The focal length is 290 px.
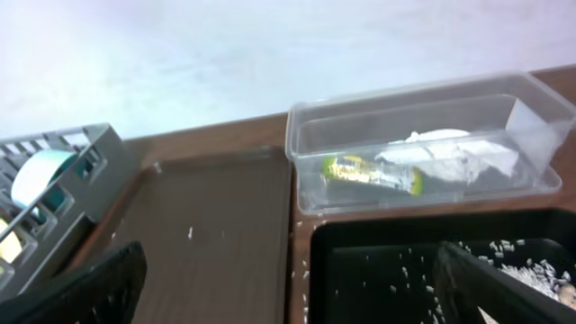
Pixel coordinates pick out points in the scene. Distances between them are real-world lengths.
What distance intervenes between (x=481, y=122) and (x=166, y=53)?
0.564 metres

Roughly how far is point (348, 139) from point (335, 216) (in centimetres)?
13.9

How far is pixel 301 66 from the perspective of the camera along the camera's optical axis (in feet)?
1.874

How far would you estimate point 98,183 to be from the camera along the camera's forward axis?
0.498 meters

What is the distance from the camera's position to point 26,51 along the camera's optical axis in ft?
1.902

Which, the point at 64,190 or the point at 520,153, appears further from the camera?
the point at 64,190

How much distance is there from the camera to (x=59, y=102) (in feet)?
2.119

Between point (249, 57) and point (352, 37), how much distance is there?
0.642ft

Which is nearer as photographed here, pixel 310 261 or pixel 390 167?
pixel 310 261

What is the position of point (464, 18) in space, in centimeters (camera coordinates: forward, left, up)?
(50.4, -31.3, 24.8)

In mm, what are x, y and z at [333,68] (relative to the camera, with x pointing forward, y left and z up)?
(571, -94, 180)

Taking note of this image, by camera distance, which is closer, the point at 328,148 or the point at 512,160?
the point at 512,160

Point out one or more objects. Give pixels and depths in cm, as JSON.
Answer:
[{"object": "pale wall", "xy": [225, 54], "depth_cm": 56.3}]

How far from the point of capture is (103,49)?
0.569m

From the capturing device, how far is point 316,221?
15.51 inches

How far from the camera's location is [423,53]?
0.545 meters

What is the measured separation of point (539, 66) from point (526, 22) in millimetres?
99

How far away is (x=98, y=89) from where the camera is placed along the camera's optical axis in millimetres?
623
